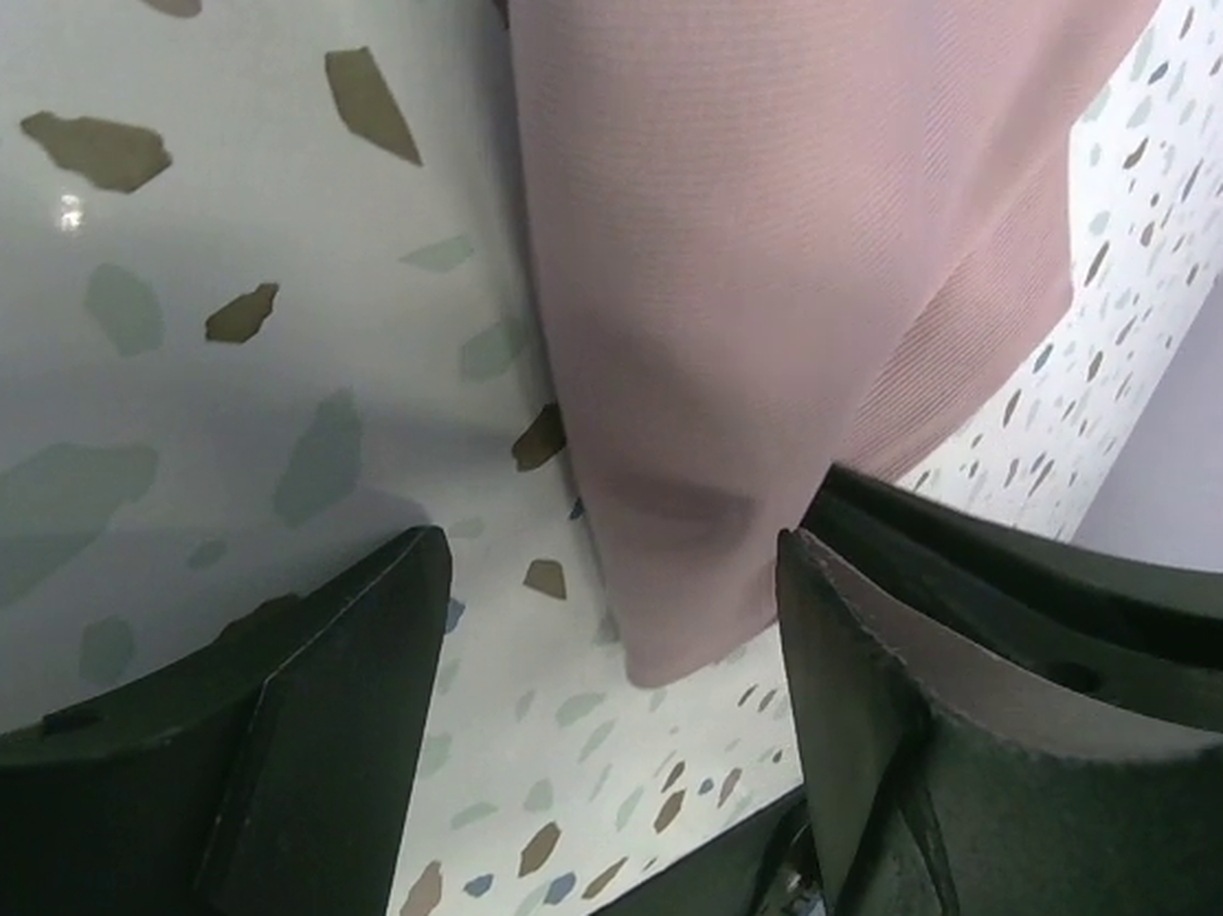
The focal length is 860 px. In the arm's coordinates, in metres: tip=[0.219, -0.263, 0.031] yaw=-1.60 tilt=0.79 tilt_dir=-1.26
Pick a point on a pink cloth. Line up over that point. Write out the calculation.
Pink cloth: pixel (804, 84)
Spot straight below the gripper: (525, 482)
Gap right in the picture ≈ 0.028 m
Gap up in the picture ≈ 0.075 m
Picture right, in the arm's axes = (cos(yaw), sin(yaw)) = (cos(-1.60), sin(-1.60)) = (-0.029, -1.000)
Picture up, in the arm's axes = (-sin(yaw), cos(yaw)) = (1.000, -0.029)
Move = gap right × picture right + gap up × picture up = 0.028 × (-0.029, -1.000) + 0.075 × (1.000, -0.029) = (0.074, -0.030) m
New position = tip + move = (0.219, -0.263) + (0.074, -0.030) = (0.293, -0.293) m
Distance to move = √(0.074² + (-0.030)²) = 0.080 m
Lined up already (within 0.02 m)? 0.080 ≥ 0.02, so no
